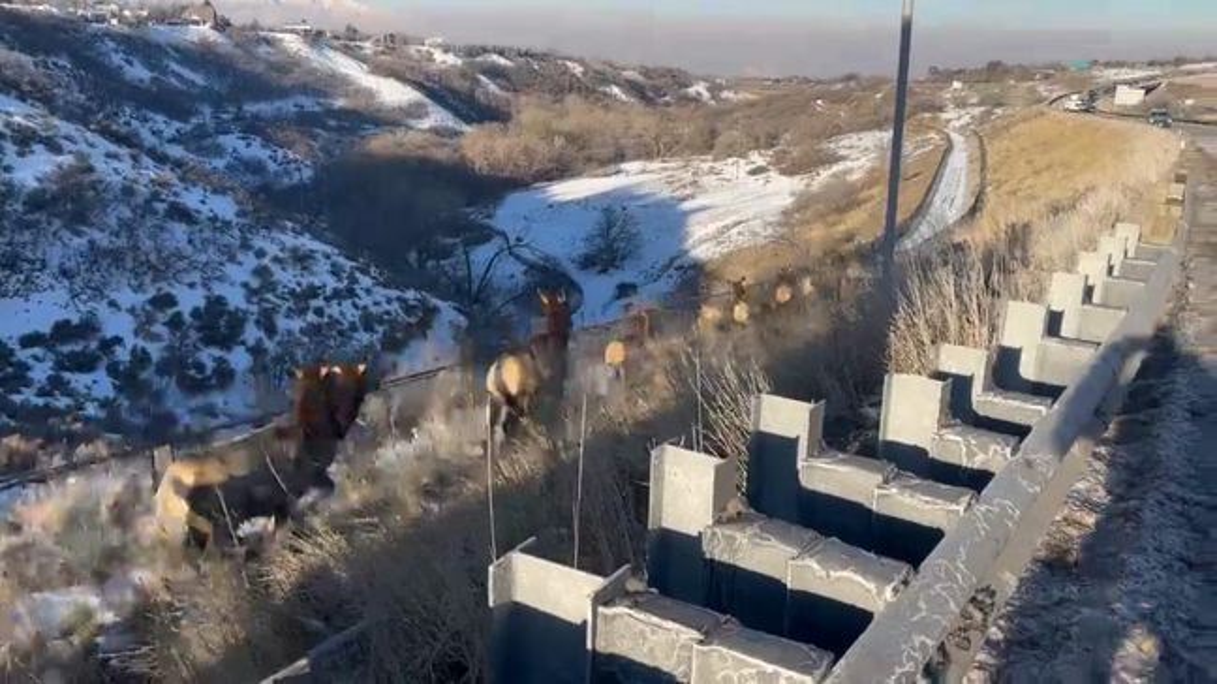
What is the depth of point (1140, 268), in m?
8.055
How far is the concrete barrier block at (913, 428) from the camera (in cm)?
446.1
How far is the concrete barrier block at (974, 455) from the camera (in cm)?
423.4
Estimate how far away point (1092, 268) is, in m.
7.805
